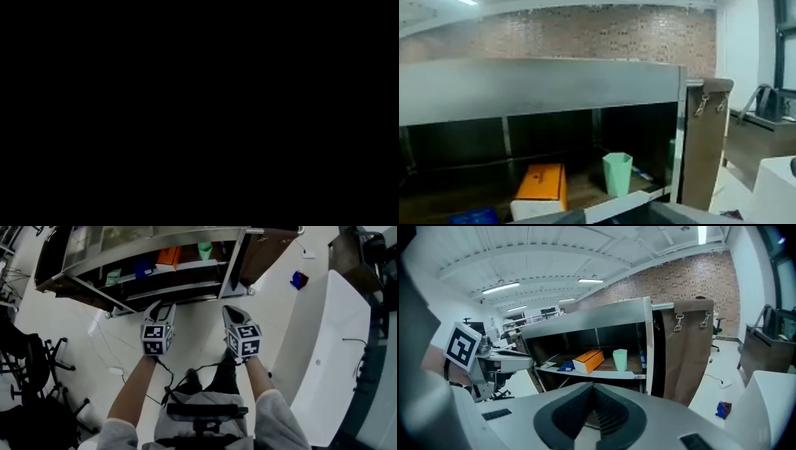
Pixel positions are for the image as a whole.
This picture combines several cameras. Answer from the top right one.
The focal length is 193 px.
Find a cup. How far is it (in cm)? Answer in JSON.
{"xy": [618, 173], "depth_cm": 42.3}
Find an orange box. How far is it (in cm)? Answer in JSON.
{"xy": [541, 186], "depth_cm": 34.6}
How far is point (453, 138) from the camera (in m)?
0.54
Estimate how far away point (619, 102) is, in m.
0.33
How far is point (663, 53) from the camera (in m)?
3.58
